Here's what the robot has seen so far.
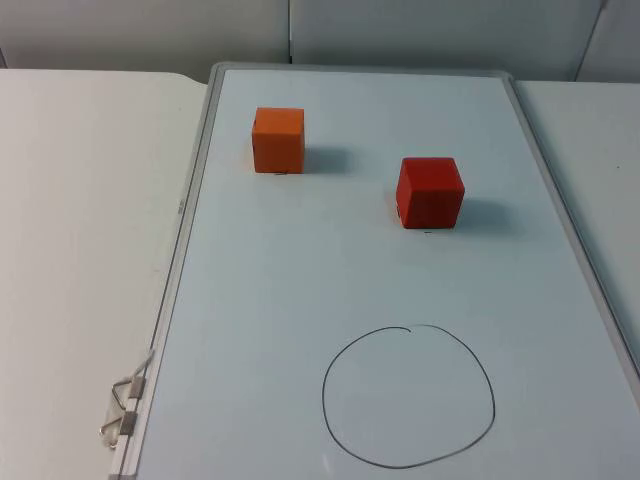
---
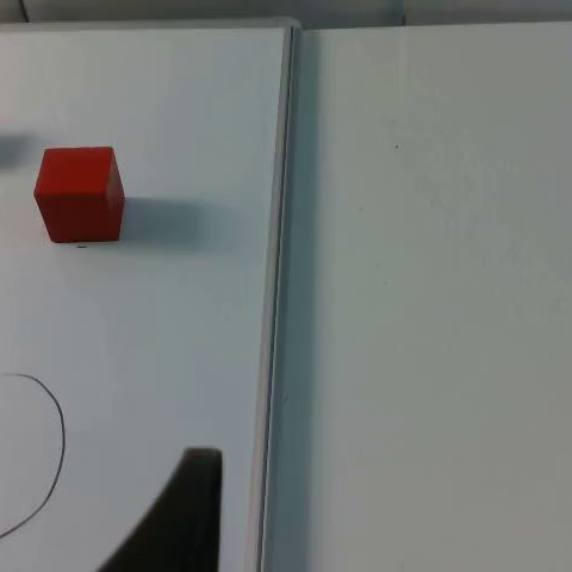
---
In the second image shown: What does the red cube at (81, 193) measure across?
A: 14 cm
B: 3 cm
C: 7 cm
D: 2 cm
C
